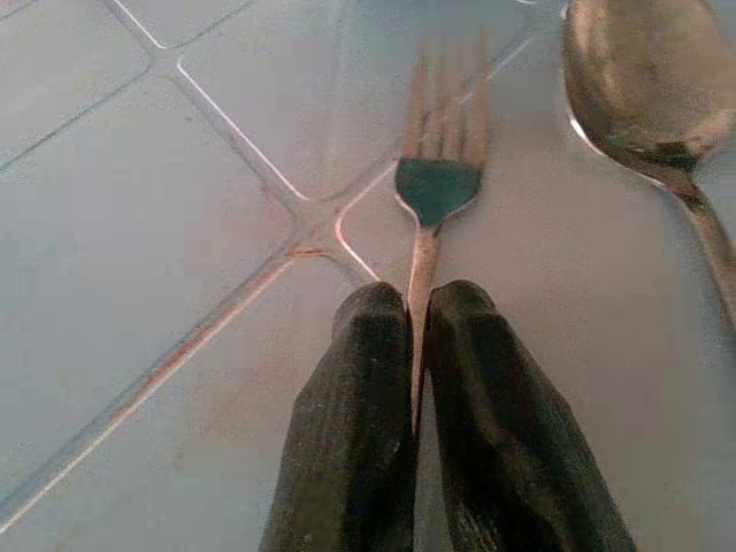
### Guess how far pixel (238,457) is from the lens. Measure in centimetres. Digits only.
9.6

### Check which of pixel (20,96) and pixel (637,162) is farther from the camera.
pixel (20,96)

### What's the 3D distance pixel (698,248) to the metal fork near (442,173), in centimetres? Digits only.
6.1

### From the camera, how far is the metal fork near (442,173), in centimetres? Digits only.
11.9

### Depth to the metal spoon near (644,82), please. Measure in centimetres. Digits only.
11.2

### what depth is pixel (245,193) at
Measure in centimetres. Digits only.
11.9

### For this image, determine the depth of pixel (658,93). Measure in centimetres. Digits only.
11.1

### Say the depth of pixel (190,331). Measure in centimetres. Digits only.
10.6

